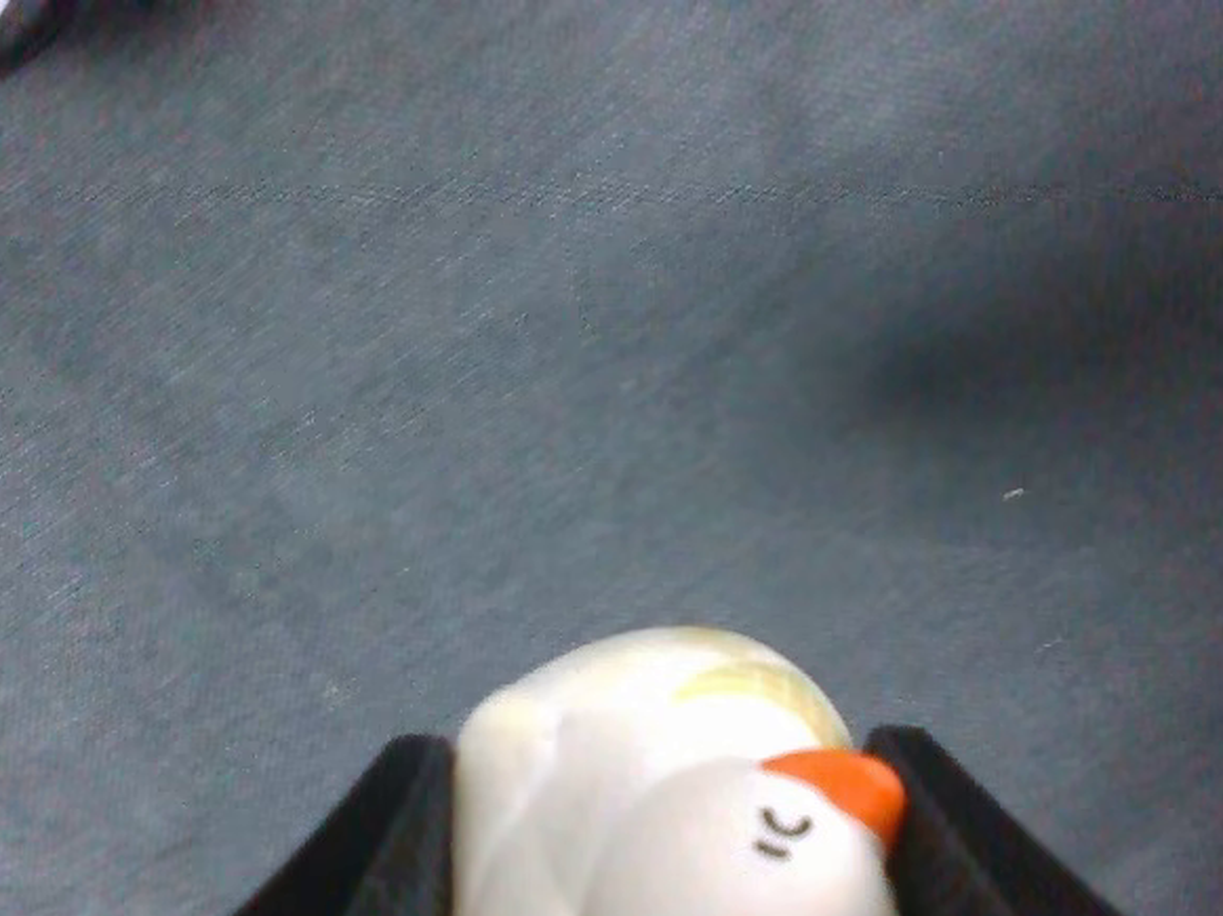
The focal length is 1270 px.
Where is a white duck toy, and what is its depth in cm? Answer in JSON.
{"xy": [672, 822], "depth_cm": 10.1}
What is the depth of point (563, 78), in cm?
27.1
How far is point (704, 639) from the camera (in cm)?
11.8
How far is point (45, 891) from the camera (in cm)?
31.7
